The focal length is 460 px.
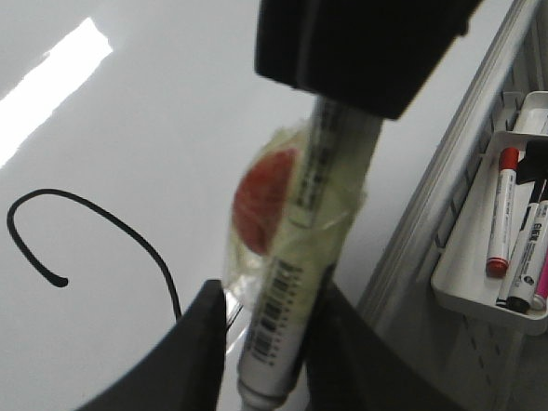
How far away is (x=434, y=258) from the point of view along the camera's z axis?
0.39 metres

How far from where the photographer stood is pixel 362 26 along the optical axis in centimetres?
6.6

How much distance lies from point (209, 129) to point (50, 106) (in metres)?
0.07

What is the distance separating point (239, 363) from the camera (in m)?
0.10

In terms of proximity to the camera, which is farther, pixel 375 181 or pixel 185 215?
pixel 375 181

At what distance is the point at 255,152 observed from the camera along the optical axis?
0.23 metres

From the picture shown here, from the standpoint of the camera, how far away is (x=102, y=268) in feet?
0.64

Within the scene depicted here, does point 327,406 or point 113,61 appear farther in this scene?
point 113,61

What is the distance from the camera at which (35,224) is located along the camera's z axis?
19.3 cm

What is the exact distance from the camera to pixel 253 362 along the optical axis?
0.10m

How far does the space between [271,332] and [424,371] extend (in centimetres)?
34.4

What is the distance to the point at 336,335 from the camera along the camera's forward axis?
0.290 feet

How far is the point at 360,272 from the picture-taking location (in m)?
0.23

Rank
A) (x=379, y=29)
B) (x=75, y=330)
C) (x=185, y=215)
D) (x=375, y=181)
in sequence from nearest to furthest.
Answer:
1. (x=379, y=29)
2. (x=75, y=330)
3. (x=185, y=215)
4. (x=375, y=181)

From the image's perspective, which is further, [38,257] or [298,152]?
[38,257]

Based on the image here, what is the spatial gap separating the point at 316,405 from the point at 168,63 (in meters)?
0.19

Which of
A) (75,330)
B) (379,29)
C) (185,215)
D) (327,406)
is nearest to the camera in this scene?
(379,29)

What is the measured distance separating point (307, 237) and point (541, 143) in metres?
0.43

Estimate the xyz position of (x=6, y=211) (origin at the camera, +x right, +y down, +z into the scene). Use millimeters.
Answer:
(-112, 2, 192)

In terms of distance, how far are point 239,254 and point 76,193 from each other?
0.430ft

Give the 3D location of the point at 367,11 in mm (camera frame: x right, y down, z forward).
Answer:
(14, -28, 65)

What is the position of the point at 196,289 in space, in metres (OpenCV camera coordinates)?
(-0.034, 0.037, 0.202)

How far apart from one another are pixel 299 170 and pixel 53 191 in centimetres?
15.3
